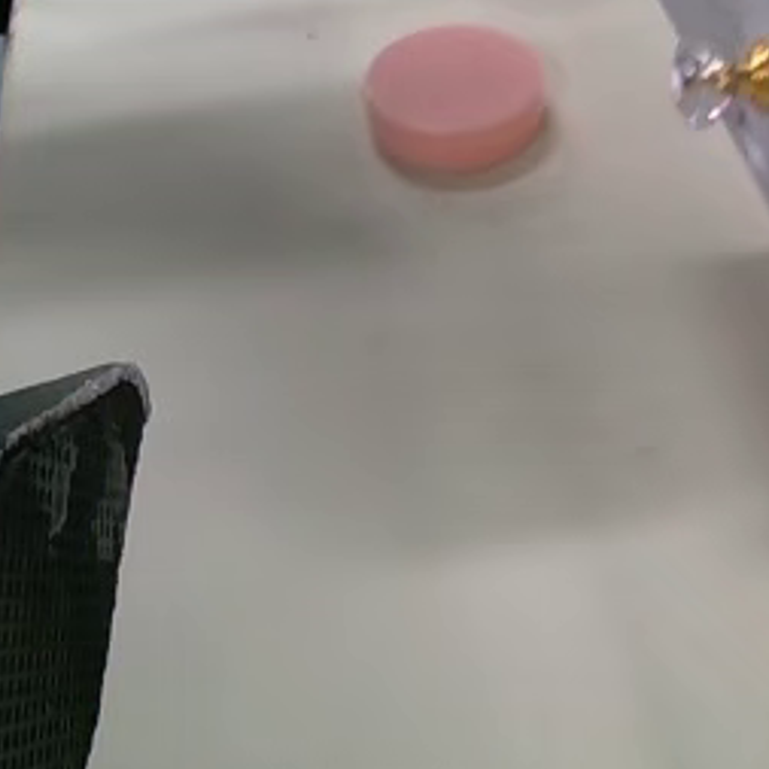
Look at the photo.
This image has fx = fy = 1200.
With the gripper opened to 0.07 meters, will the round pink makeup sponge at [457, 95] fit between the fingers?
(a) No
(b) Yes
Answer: b
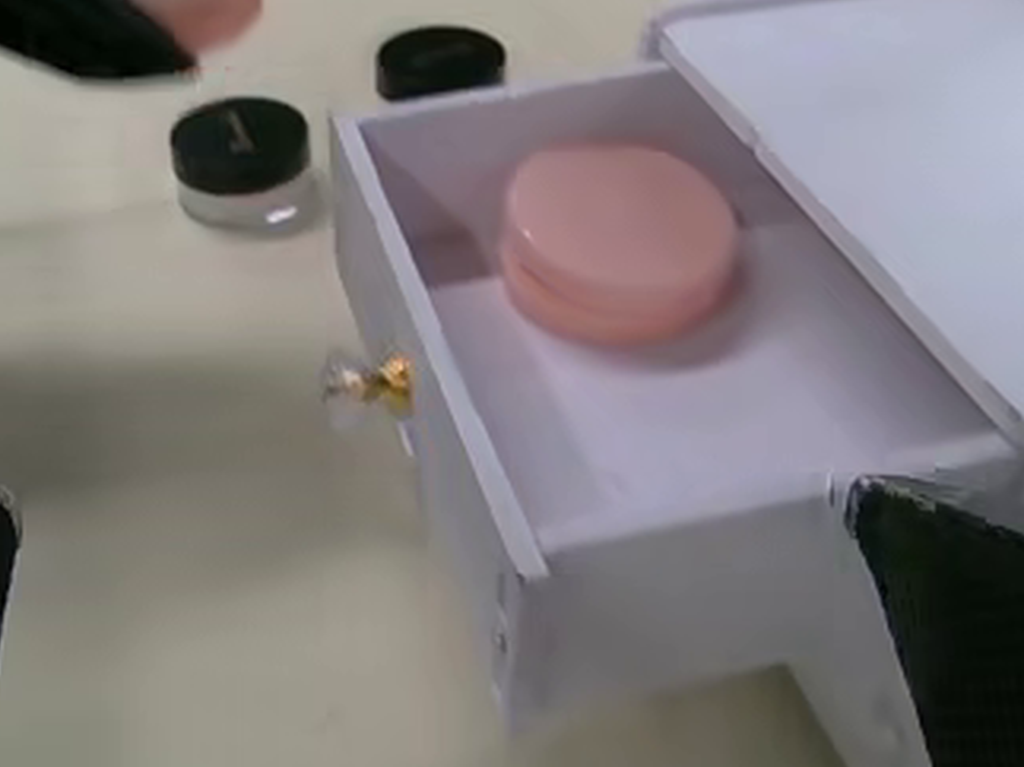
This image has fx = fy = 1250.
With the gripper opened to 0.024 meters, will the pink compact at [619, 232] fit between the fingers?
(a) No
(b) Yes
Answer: a
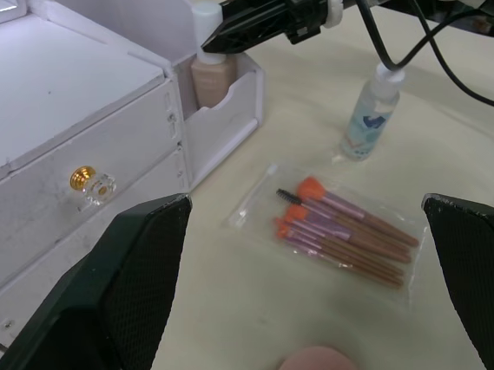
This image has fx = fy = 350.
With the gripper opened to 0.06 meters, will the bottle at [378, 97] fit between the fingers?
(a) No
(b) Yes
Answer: b
